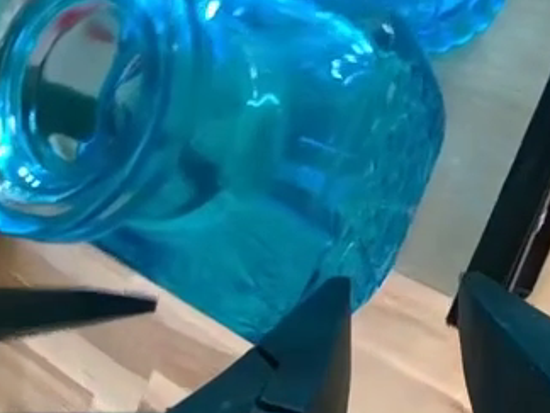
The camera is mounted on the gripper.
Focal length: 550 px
1. Can you estimate how far the spot at pixel (421, 391) is from the spot at pixel (493, 220)?
A) 10.0 cm B) 21.0 cm C) 4.8 cm
B
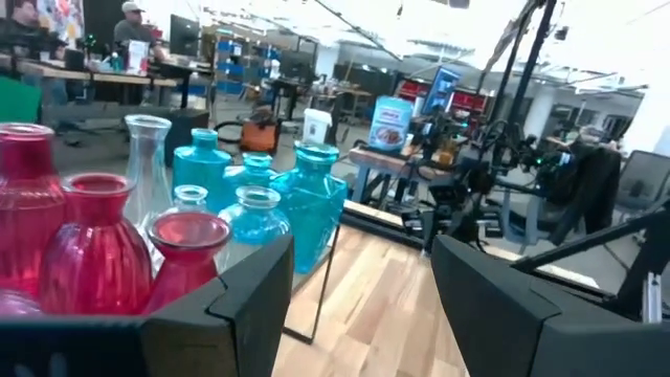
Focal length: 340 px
2. Can you estimate how far the spot at pixel (155, 163) is from the spot at pixel (92, 161)?
A) 175.2 cm B) 354.3 cm
B
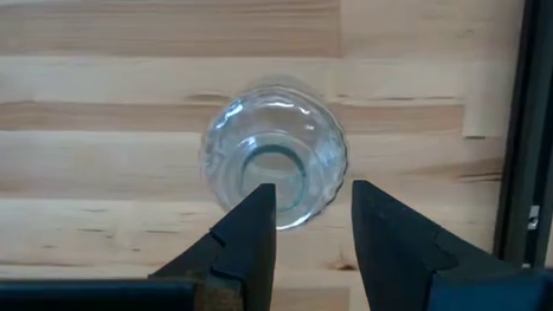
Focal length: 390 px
3. Can you estimate how far the spot at pixel (74, 192) is from the spot at pixel (341, 85)?
A) 17.7 cm B) 12.1 cm
A
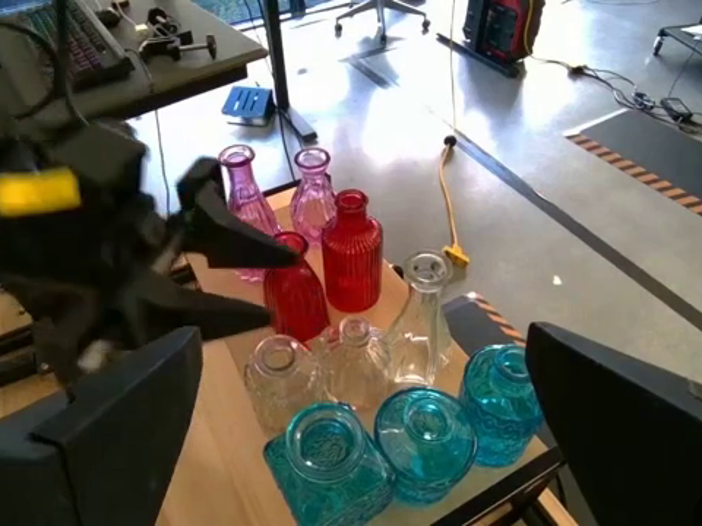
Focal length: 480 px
4. Can you estimate how far the spot at pixel (667, 231) is from the spot at pixel (670, 490)?
A) 232.1 cm B) 155.0 cm
A
